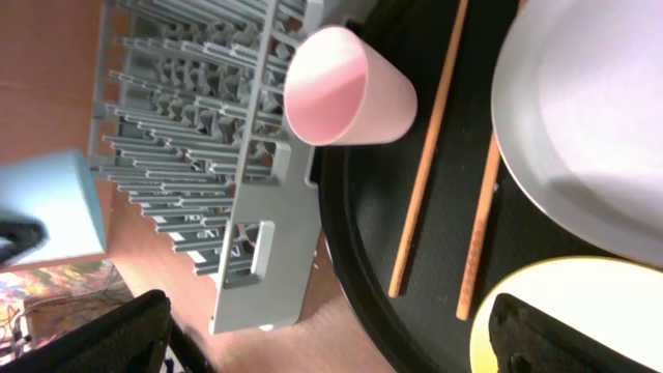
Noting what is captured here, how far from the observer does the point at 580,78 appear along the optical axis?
0.20m

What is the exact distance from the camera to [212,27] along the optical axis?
0.47 metres

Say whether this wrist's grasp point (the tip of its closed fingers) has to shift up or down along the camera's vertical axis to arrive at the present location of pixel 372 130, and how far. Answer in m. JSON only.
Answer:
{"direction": "up", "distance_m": 0.073}

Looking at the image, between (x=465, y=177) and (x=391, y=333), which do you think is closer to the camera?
(x=465, y=177)

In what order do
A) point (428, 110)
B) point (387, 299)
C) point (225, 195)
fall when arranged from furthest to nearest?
1. point (225, 195)
2. point (387, 299)
3. point (428, 110)

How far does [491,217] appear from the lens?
0.755 feet

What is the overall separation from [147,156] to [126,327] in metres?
0.53

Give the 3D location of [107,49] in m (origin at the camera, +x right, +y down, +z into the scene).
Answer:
(-0.376, -0.232, 0.566)

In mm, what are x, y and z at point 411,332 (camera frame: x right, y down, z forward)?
(67, 118, 270)

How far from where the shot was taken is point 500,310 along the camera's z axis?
8.9 cm

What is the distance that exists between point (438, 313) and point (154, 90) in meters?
0.58

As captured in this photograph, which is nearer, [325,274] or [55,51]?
[325,274]

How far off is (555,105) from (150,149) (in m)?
0.59

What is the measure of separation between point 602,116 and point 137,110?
0.66 metres

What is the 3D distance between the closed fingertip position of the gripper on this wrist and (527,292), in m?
0.14

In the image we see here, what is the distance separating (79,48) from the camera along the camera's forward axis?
704 millimetres

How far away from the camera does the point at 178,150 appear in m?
0.54

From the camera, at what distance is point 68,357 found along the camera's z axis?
6.0 cm

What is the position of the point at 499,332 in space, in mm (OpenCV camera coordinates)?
(46, 39, 89)

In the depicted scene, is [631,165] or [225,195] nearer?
[631,165]

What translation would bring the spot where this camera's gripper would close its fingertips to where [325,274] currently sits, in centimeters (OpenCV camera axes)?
(-0.3, 5.4, 24.6)

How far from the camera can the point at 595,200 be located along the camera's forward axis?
0.19 meters

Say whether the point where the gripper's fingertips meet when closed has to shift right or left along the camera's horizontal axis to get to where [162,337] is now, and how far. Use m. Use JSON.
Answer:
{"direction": "left", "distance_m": 0.045}

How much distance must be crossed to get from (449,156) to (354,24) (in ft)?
0.46

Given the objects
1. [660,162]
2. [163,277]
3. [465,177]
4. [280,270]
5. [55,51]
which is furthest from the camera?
[55,51]

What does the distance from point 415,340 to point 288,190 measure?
163 mm

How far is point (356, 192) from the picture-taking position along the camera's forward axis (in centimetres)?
30.9
